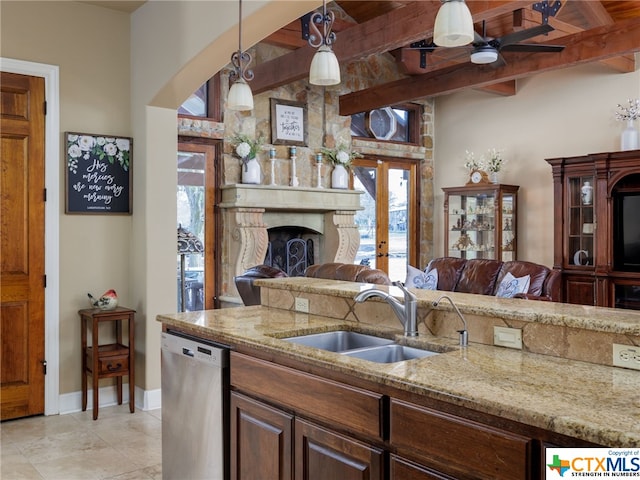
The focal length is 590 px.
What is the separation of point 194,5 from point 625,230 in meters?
5.08

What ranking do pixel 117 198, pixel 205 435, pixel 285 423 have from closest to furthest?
pixel 285 423 < pixel 205 435 < pixel 117 198

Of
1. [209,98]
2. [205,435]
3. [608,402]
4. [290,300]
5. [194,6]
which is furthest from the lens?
[209,98]

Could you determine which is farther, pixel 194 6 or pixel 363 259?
pixel 363 259

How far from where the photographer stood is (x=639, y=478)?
1.33 metres

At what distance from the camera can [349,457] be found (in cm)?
187

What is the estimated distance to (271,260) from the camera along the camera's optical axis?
704 cm

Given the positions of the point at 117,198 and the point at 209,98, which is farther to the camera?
the point at 209,98

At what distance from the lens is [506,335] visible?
2102 millimetres

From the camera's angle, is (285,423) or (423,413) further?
(285,423)

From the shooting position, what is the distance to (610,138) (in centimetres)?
673

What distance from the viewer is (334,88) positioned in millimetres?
7539

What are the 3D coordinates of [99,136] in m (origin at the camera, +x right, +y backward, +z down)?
(-1.66, -4.45, -0.78)

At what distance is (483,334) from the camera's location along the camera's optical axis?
218cm

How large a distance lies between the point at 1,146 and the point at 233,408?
2813 mm

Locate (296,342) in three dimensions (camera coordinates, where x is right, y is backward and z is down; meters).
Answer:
(-0.10, -2.54, 0.44)

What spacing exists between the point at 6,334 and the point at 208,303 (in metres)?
2.57

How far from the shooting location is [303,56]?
601 centimetres

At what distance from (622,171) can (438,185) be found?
282 centimetres

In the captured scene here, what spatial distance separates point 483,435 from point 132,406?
3.47m

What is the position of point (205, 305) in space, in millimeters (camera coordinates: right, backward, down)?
(-1263, -6516, 723)

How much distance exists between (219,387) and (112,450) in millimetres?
1574

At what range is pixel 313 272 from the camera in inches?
197
